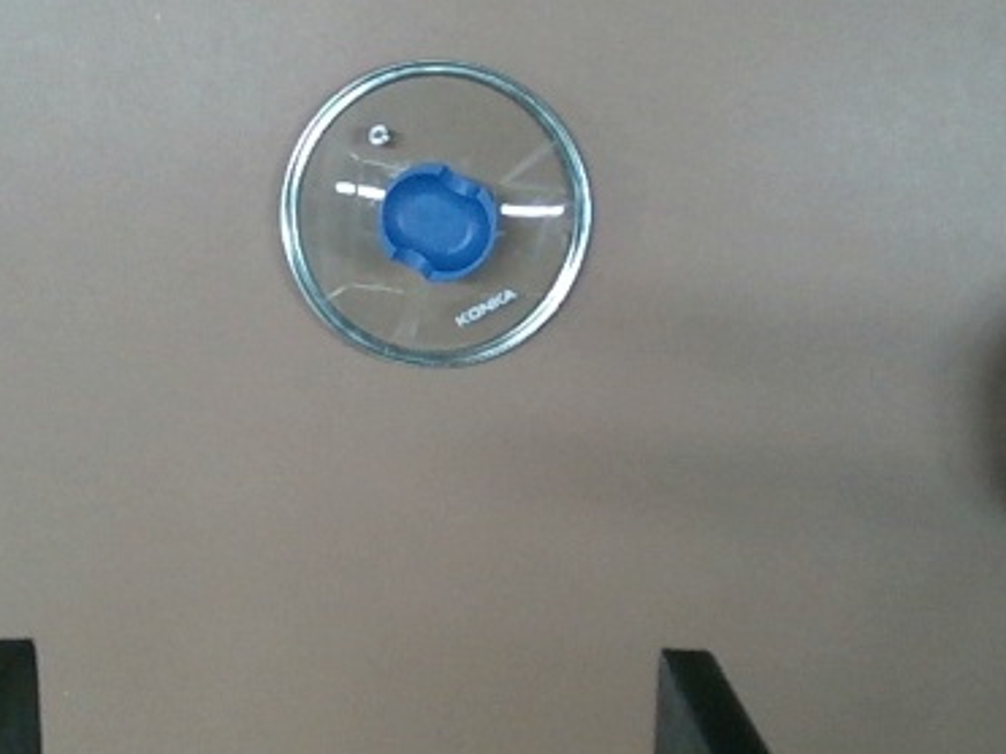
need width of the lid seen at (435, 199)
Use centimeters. Approximately 17.2 cm.
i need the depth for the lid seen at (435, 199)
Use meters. Approximately 0.537 m.
